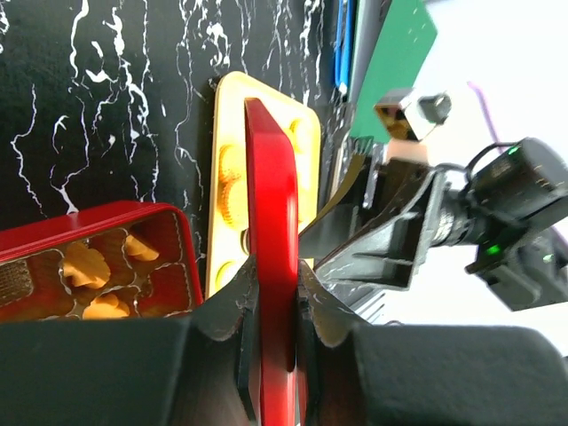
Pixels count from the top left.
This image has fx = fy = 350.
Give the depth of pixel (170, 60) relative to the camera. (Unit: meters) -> roughly 0.316 m
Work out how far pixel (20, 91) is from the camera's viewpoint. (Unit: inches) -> roughly 8.7 in
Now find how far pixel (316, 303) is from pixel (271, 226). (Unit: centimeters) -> roughly 2.5 cm
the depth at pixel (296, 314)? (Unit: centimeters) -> roughly 10.9 cm
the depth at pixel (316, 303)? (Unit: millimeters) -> roughly 92 mm
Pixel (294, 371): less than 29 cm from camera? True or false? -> true
